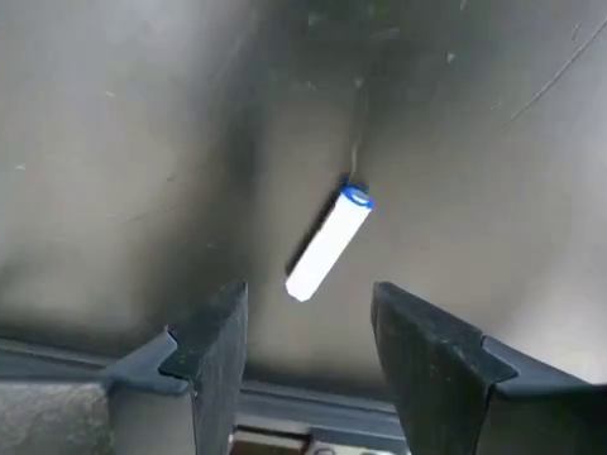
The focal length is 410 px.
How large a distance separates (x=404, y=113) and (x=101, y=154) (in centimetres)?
9.4

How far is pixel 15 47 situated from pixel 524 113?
144 millimetres

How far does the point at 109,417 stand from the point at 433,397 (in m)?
0.058

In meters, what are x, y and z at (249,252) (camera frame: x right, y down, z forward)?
(-0.020, 0.009, 0.151)

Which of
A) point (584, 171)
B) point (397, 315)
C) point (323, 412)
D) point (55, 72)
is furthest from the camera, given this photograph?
point (323, 412)

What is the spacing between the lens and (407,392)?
0.277 feet

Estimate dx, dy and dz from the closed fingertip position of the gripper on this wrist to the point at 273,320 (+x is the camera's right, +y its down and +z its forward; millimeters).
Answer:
(-14, 20, 63)

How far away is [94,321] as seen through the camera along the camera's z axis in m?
0.172

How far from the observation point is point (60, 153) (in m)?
0.125

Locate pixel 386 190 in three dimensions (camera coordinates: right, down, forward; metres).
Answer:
(0.027, -0.012, 0.137)

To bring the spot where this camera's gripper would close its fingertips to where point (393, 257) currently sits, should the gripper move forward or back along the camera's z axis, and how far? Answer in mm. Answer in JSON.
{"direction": "forward", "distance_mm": 44}

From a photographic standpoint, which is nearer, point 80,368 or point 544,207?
point 544,207

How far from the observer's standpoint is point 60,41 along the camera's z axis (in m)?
0.105

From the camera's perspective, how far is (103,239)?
0.146 metres

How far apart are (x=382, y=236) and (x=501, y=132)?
49 mm

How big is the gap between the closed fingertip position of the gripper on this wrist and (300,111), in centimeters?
5.5

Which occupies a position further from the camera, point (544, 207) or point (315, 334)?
point (315, 334)

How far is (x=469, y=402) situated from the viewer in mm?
64

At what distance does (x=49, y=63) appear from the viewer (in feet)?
0.356

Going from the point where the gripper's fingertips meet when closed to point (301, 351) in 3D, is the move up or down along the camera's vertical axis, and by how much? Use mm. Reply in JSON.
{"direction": "down", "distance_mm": 37}

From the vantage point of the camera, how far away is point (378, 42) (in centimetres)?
11.0

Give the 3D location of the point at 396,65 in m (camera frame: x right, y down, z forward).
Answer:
(0.025, -0.044, 0.114)

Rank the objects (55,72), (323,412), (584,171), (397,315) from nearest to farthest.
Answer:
(397,315) < (55,72) < (584,171) < (323,412)

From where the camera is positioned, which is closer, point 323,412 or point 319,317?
point 319,317

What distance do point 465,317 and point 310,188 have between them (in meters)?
0.092

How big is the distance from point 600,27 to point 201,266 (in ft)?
0.458

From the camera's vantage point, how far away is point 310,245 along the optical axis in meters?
0.148
